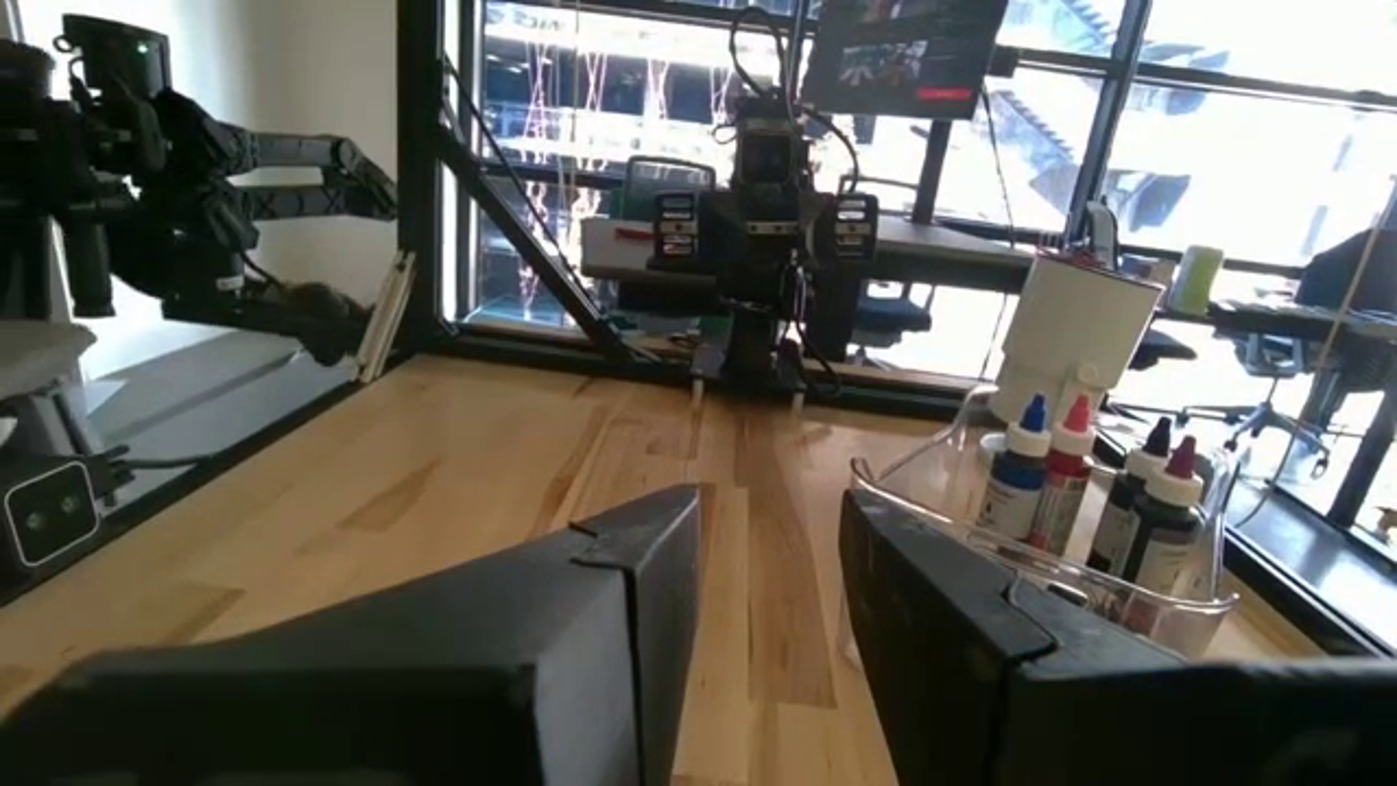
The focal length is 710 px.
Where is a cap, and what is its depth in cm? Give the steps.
Location: (1175, 487)
Opposite edges: (1174, 450), (1174, 505)
Size in pixels = 505 − 450 = 55 px
Real size ≈ 3.3 cm
Depth = focal length × real size ÷ size in pixels = 710 × 3.3 ÷ 55 = 42.6 cm
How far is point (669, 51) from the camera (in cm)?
313.3
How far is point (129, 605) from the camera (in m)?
0.347
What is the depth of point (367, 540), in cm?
42.5
